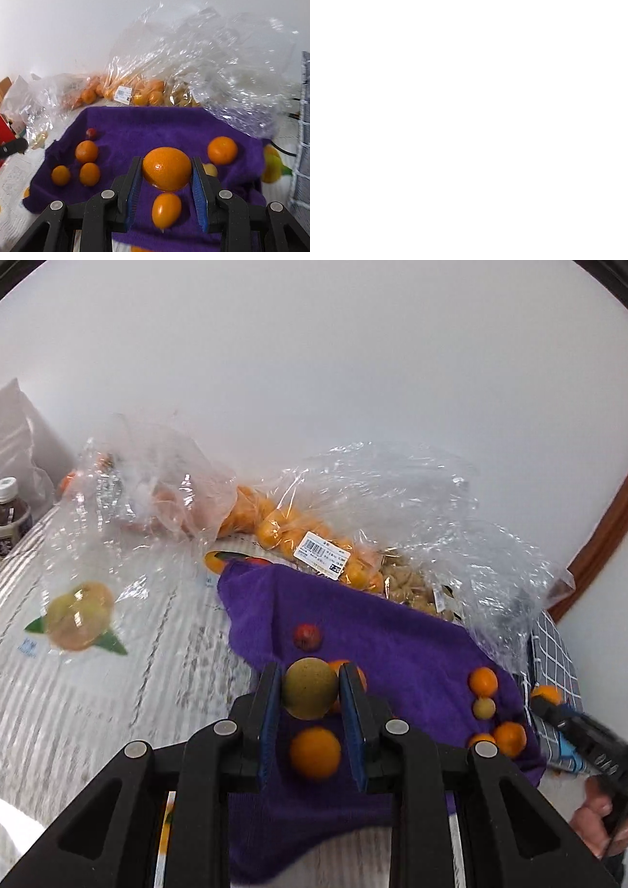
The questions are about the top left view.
> For this image, is the orange seen at (166, 172) less than 60 millimetres away from the camera?
no
> Pixel (205, 139) and pixel (162, 126): which one is nearer to the camera?
pixel (205, 139)
> Pick the nearer of the purple towel seen at (163, 129) and pixel (54, 0).
the purple towel seen at (163, 129)
> Based on this photo, what's the distance between the purple towel seen at (163, 129) and the orange seen at (166, 172)? A rough figure will do. Say it as you would aloud.
one hundred ninety-nine millimetres
> what depth is pixel (56, 183) at
A rough figure will do. Say it as you would aloud.
two hundred thirty-seven millimetres
